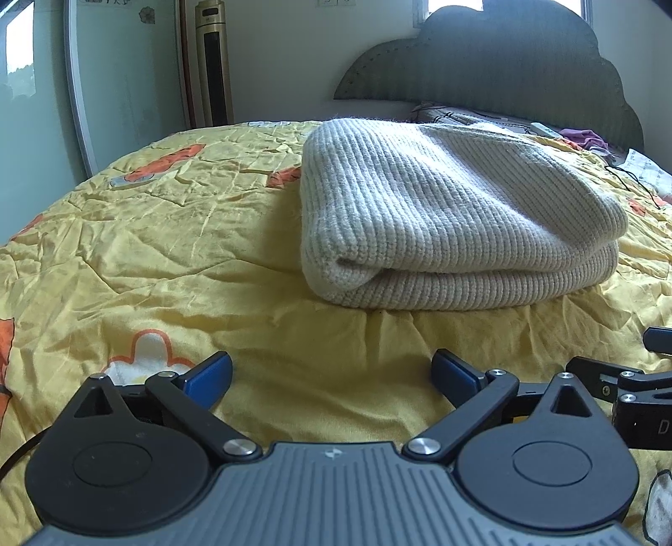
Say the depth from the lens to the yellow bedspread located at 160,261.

I'd estimate 214 millimeters.

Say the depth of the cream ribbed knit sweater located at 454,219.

I'd estimate 152 millimeters.

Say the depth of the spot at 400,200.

I'd estimate 161 millimeters.

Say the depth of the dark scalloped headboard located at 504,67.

I'd estimate 1095 millimeters.

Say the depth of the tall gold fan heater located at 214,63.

I'd estimate 1001 millimeters.

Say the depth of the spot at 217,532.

I'd estimate 35 millimeters.

